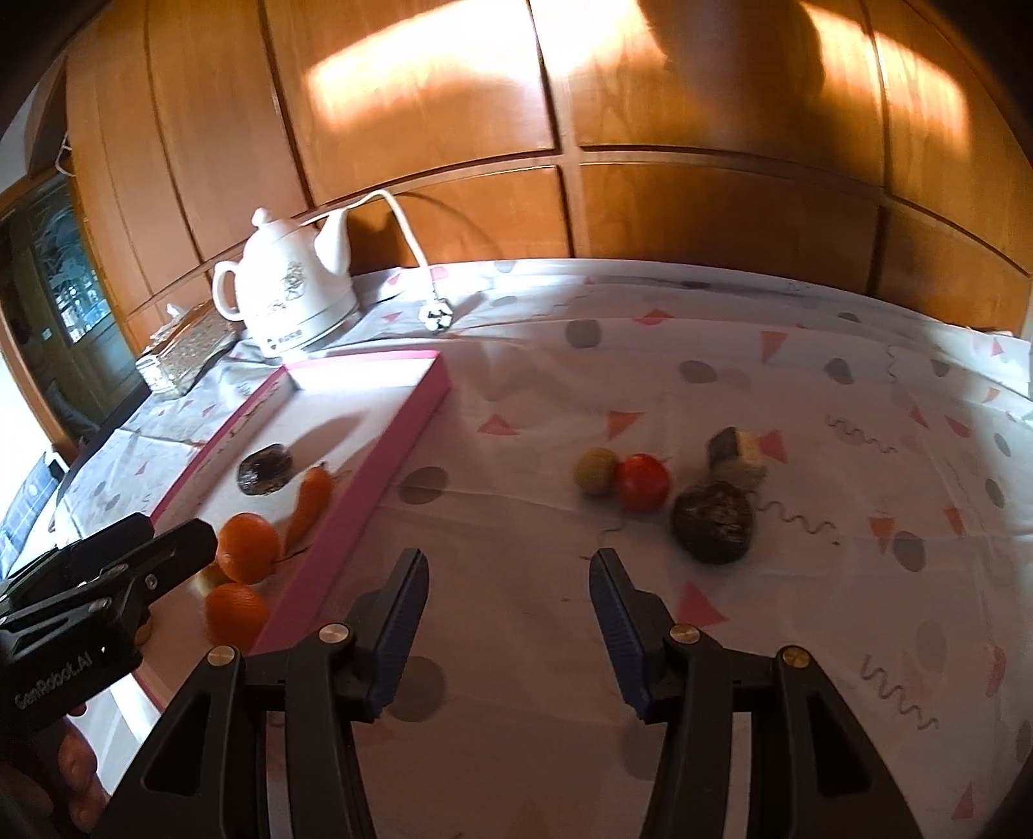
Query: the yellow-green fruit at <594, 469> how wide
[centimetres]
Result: 2.1 centimetres
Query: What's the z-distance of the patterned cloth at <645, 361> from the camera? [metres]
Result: 0.293 metres
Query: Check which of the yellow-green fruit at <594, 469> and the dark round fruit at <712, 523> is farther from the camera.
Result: the yellow-green fruit
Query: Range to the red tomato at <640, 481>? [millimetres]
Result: 191 millimetres
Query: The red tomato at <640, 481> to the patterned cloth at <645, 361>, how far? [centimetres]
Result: 14.0 centimetres
